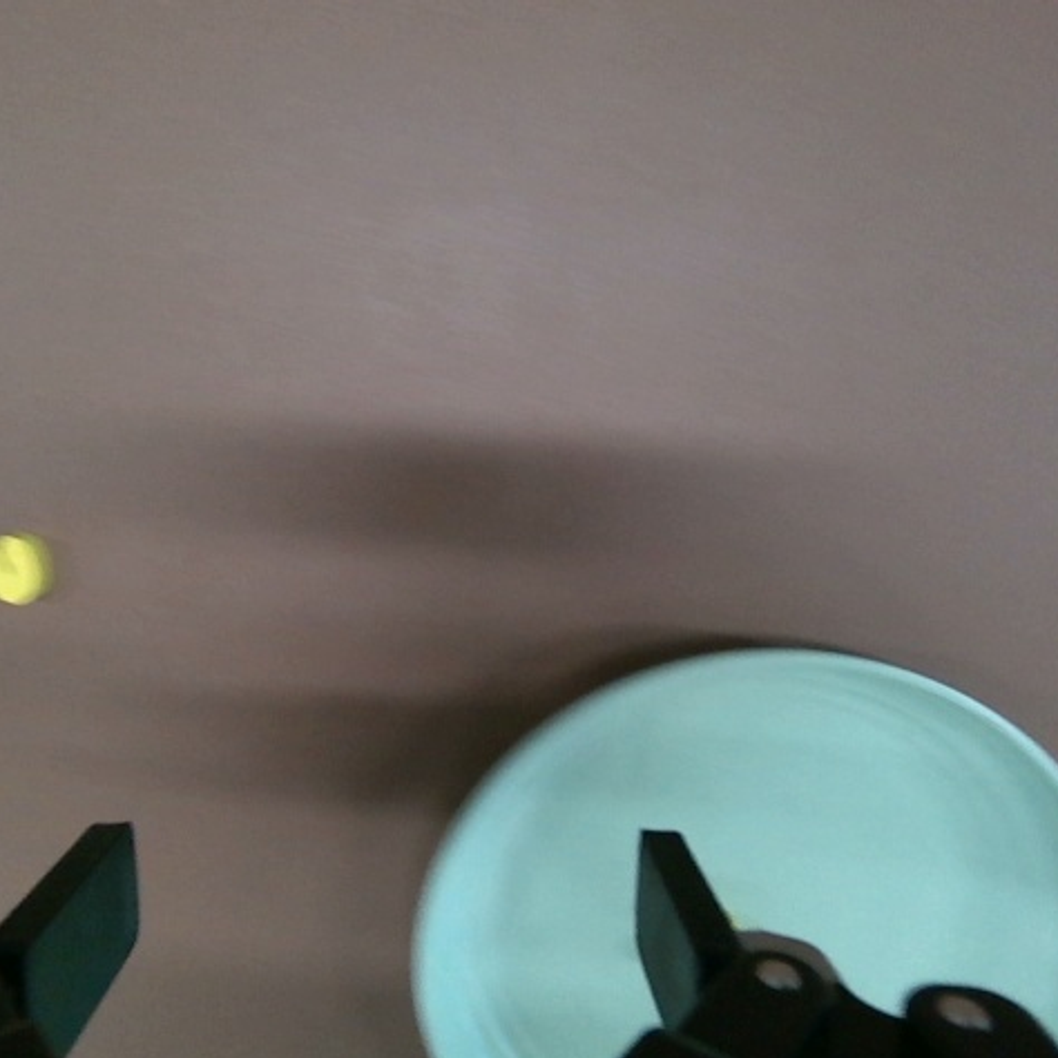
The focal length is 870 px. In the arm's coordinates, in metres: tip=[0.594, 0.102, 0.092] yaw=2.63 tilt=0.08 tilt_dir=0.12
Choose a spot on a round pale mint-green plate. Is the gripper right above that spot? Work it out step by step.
Round pale mint-green plate: at (864, 815)
Going straight down, the gripper lands at: (432, 688)
Gap right in the picture ≈ 0.128 m
Gap up in the picture ≈ -0.037 m
Picture right, in the arm's axes = (cos(yaw), sin(yaw)) = (cos(2.63), sin(2.63)) = (-0.872, 0.490)
Picture up, in the arm's axes = (-sin(yaw), cos(yaw)) = (-0.490, -0.872)
Move = gap right × picture right + gap up × picture up = 0.128 × (-0.872, 0.490) + (-0.037) × (-0.490, -0.872) = (-0.093, 0.095) m
Target = tip + move = (0.594, 0.102) + (-0.093, 0.095) = (0.501, 0.197) m
Distance to move = √((-0.093)² + 0.095²) = 0.133 m
Lined up (within 0.02 m)? 0.133 ≥ 0.02, so no
